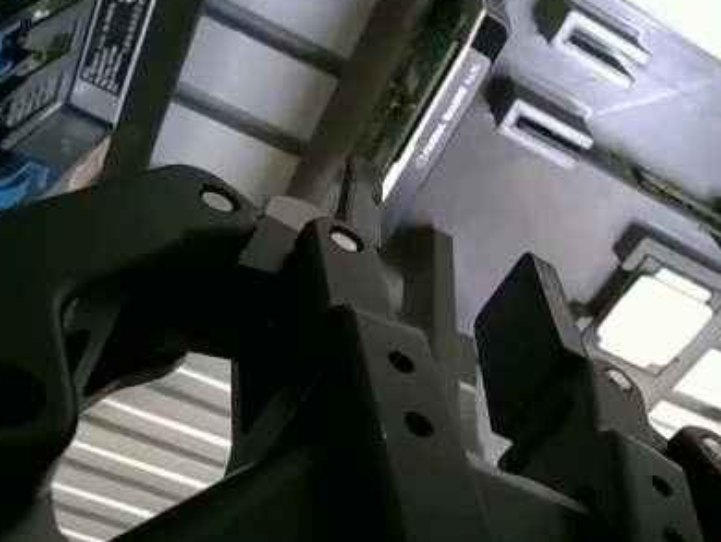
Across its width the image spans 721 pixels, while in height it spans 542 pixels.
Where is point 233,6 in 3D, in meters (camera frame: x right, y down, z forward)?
(-0.048, -0.102, 0.284)

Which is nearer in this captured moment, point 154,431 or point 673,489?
point 673,489

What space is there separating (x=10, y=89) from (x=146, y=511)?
334 mm

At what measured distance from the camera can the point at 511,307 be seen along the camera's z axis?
148mm

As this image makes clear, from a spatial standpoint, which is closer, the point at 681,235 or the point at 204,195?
the point at 204,195

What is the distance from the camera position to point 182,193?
108 mm

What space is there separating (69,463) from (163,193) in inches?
14.43

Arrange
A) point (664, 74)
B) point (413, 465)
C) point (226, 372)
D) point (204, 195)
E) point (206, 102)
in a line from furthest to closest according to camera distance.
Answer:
1. point (226, 372)
2. point (206, 102)
3. point (664, 74)
4. point (204, 195)
5. point (413, 465)

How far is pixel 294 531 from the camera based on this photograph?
0.070 metres

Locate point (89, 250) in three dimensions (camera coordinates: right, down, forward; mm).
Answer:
(-32, -2, 89)

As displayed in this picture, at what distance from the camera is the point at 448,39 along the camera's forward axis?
0.216 m

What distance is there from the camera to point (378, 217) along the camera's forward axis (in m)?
0.131

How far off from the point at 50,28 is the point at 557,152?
17.9 cm

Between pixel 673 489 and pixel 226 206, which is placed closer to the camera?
pixel 673 489

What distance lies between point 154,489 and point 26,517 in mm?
390

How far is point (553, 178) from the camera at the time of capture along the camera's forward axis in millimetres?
304

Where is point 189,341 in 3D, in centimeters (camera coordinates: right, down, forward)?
(-2.4, 1.0, 10.7)

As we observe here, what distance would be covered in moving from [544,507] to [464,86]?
15.5 cm

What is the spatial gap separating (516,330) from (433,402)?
0.064m

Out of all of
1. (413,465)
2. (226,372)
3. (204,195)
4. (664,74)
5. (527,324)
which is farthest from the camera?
(226,372)

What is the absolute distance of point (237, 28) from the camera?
0.947 feet

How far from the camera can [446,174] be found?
0.308 metres

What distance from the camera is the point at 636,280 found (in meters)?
0.312
